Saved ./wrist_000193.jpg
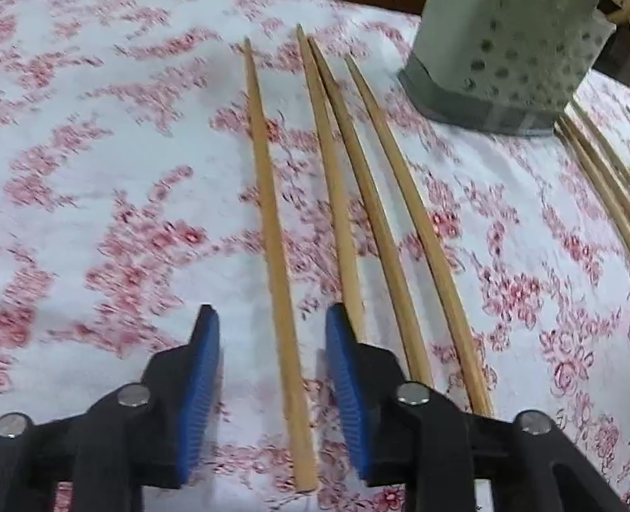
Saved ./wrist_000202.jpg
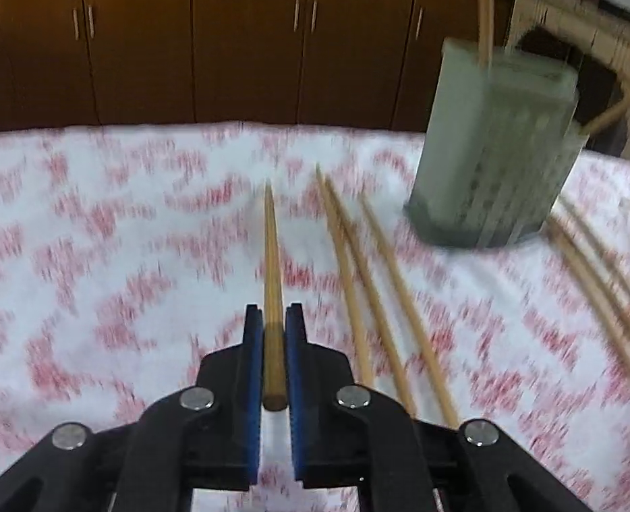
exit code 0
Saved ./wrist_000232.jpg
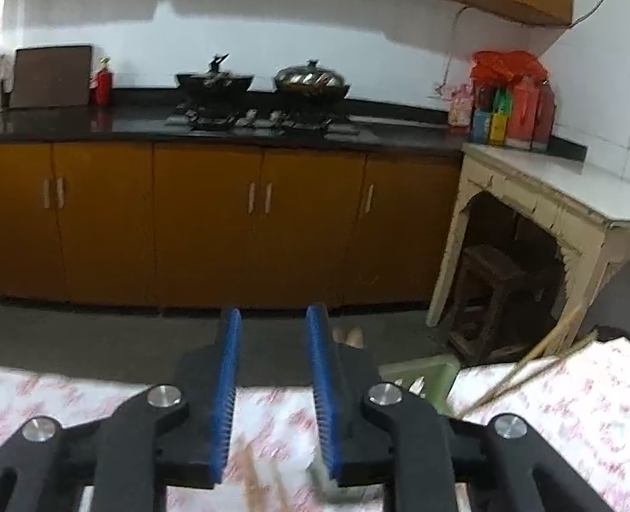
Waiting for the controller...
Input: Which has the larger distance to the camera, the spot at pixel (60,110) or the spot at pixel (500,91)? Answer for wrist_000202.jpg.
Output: spot at pixel (60,110)
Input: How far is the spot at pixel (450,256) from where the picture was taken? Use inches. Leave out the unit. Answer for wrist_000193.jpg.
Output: 7.4
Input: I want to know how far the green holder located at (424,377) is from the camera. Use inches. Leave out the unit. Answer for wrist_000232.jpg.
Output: 15.5
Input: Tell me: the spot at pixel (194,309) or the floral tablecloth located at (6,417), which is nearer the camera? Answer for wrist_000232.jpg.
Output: floral tablecloth located at (6,417)
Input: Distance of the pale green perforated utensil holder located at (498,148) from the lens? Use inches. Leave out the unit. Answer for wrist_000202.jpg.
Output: 10.0
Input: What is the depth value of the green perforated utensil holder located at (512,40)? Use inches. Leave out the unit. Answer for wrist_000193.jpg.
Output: 7.8
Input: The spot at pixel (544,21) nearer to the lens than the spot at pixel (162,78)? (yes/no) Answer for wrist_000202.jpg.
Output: yes
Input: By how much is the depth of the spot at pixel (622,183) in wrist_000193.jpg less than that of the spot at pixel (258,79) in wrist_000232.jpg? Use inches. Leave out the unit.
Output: 59.1
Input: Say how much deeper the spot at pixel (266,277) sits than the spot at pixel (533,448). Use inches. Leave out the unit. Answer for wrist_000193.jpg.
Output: 3.8
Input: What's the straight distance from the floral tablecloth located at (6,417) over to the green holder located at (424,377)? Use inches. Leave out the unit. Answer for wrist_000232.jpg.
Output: 18.8
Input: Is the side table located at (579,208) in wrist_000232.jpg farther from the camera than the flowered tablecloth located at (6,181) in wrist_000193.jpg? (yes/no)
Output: yes
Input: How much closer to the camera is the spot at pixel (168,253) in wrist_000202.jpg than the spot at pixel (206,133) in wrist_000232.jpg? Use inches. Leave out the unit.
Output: 41.5
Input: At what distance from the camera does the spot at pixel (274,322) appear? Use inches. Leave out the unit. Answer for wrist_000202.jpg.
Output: 5.0
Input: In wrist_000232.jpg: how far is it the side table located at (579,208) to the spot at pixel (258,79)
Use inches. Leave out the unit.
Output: 57.4
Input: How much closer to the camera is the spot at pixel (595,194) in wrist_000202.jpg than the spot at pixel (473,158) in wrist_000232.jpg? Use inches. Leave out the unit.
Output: 40.4
